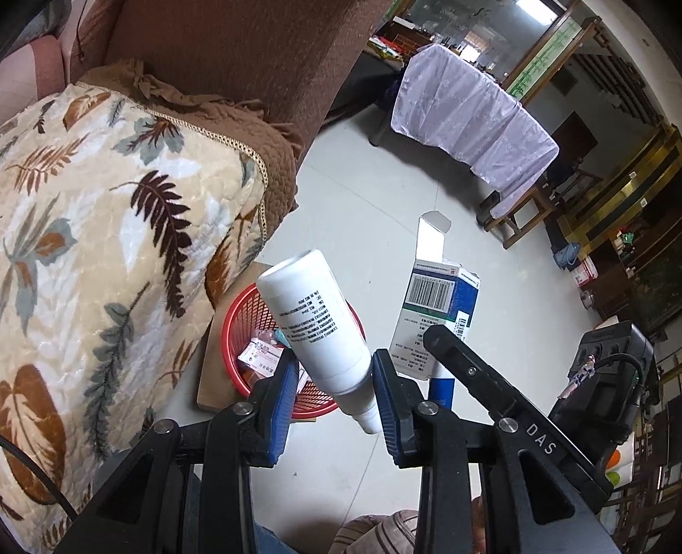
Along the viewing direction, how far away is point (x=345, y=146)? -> approx. 1.342m
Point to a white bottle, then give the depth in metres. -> (x=318, y=324), 0.098m
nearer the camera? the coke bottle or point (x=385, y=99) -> I don't see the coke bottle anywhere in the frame.
